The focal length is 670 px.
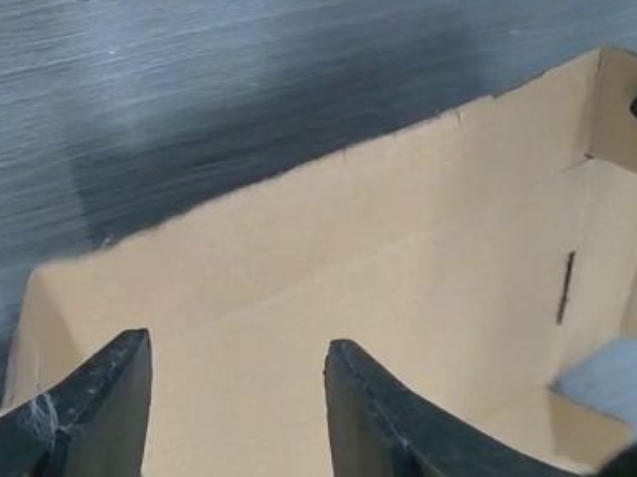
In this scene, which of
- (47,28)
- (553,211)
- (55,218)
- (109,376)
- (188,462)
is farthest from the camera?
(553,211)

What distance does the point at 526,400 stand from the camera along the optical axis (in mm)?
450

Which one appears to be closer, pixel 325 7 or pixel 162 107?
pixel 162 107

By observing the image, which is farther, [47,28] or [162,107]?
[162,107]

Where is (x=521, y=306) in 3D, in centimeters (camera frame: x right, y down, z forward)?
(11.1, 3.8, 38.7)

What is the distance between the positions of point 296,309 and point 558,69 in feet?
0.488

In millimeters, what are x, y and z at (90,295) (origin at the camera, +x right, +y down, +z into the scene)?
(-84, 21, 239)

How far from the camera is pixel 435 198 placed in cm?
30.2

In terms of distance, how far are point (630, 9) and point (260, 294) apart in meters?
0.288

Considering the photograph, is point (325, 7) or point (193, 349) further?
point (325, 7)

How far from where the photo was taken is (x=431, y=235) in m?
0.316

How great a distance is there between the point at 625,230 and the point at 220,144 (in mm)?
237

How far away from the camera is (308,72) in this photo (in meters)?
0.338

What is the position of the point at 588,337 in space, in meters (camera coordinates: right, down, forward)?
(0.172, 0.064, 0.453)

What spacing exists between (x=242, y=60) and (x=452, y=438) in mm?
264

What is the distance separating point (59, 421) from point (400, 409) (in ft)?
0.159

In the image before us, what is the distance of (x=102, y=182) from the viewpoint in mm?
307

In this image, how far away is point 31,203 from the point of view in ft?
0.971

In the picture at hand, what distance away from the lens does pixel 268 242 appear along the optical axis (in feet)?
0.888

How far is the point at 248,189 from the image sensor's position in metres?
0.253

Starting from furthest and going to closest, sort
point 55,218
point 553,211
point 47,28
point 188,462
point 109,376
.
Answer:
point 553,211 > point 188,462 > point 55,218 > point 47,28 > point 109,376

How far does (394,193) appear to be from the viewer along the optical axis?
28.7 cm

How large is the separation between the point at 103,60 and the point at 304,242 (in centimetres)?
12.2
